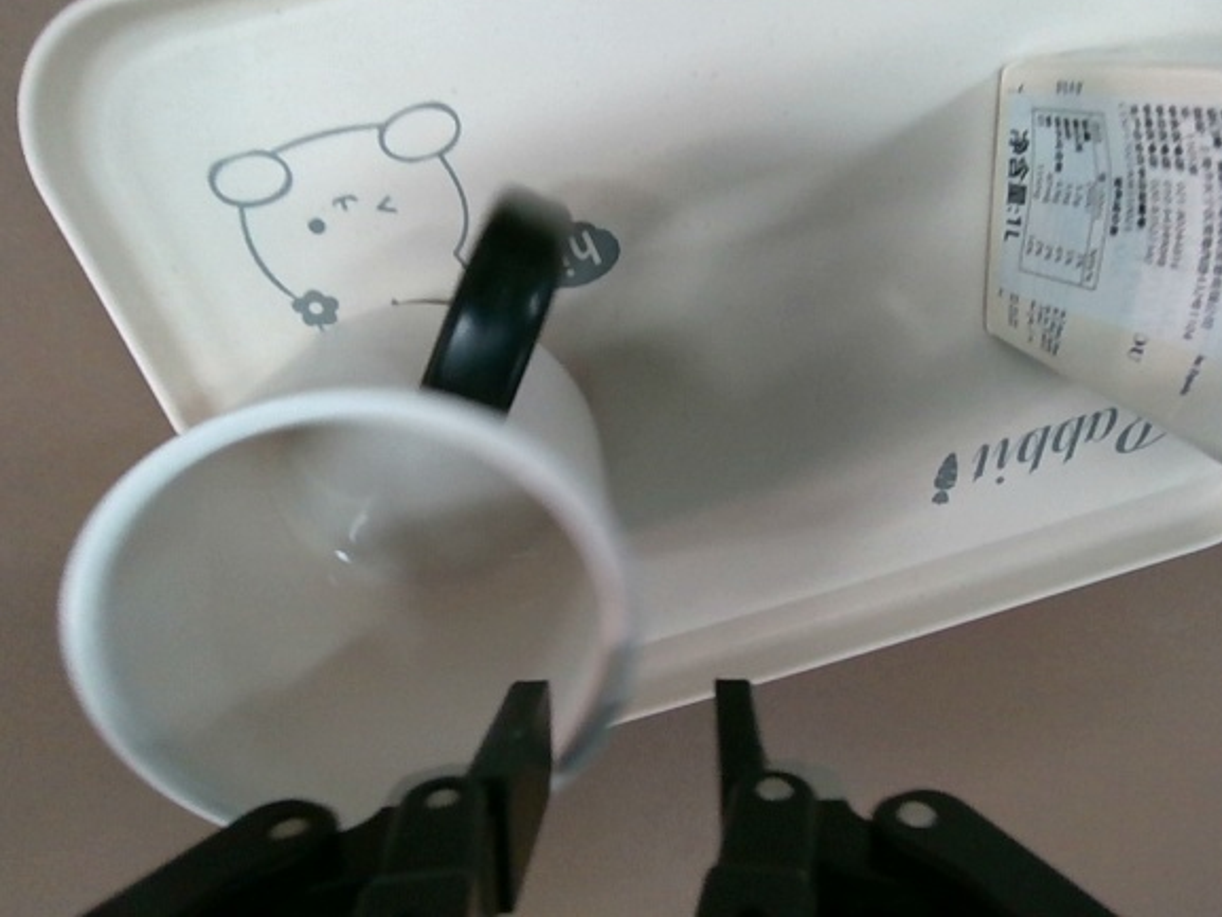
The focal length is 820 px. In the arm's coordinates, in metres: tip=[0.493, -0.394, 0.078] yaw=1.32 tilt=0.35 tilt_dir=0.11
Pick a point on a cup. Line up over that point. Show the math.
Cup: at (350, 581)
Where the gripper would land: (611, 522)
Gap right in the image ≈ -0.069 m
Gap up in the image ≈ 0.000 m
Image right, in the arm's axes = (cos(yaw), sin(yaw)) = (cos(1.32), sin(1.32)) = (0.248, 0.969)
Image up, in the arm's axes = (-sin(yaw), cos(yaw)) = (-0.969, 0.248)
Move = gap right × image right + gap up × image up = -0.069 × (0.248, 0.969) + 0.000 × (-0.969, 0.248) = (-0.017, -0.067) m
New position = tip + move = (0.493, -0.394) + (-0.017, -0.067) = (0.476, -0.461) m
Distance to move = √((-0.017)² + (-0.067)²) = 0.069 m
Already lined up (within 0.02 m)? 0.069 ≥ 0.02, so no
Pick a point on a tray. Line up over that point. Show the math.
Tray: at (850, 219)
Where the gripper would land: (611, 522)
Gap right in the image ≈ 0.067 m
Gap up in the image ≈ 0.083 m
Image right, in the arm's axes = (cos(yaw), sin(yaw)) = (cos(1.32), sin(1.32)) = (0.248, 0.969)
Image up, in the arm's axes = (-sin(yaw), cos(yaw)) = (-0.969, 0.248)
Move = gap right × image right + gap up × image up = 0.067 × (0.248, 0.969) + 0.083 × (-0.969, 0.248) = (-0.064, 0.086) m
New position = tip + move = (0.493, -0.394) + (-0.064, 0.086) = (0.429, -0.308) m
Distance to move = √((-0.064)² + 0.086²) = 0.107 m
Already lined up (within 0.02 m)? 0.107 ≥ 0.02, so no
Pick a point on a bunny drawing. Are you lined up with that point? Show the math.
Bunny drawing: at (350, 219)
Where the gripper would land: (611, 522)
Gap right in the image ≈ -0.058 m
Gap up in the image ≈ 0.088 m
Image right, in the arm's axes = (cos(yaw), sin(yaw)) = (cos(1.32), sin(1.32)) = (0.248, 0.969)
Image up, in the arm's axes = (-sin(yaw), cos(yaw)) = (-0.969, 0.248)
Move = gap right × image right + gap up × image up = -0.058 × (0.248, 0.969) + 0.088 × (-0.969, 0.248) = (-0.100, -0.034) m
New position = tip + move = (0.493, -0.394) + (-0.100, -0.034) = (0.393, -0.428) m
Distance to move = √((-0.100)² + (-0.034)²) = 0.106 m
Lined up (within 0.02 m)? 0.106 ≥ 0.02, so no
